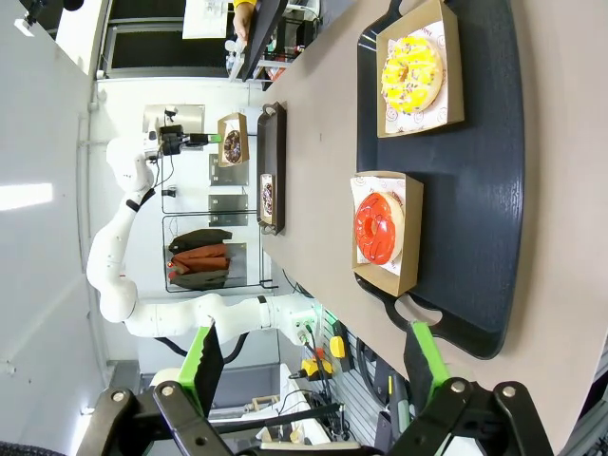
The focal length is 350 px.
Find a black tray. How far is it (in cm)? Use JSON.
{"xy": [277, 130], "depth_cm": 92.5}
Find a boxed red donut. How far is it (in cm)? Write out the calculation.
Pixel: (387, 197)
Edge pixels: (380, 288), (388, 171)
Size in the image = √((388 - 380)² + (288 - 171)²) = 117 px
Physical size ≈ 15.2 cm
Distance = focal length × physical size / size in the image = 350 × 15.2 / 117 = 45.5 cm
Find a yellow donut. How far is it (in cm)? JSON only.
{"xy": [412, 73], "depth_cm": 34.2}
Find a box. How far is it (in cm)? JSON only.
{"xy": [393, 284], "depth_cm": 41.5}
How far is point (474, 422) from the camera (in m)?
0.084
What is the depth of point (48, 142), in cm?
253.4
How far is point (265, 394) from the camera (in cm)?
455.4
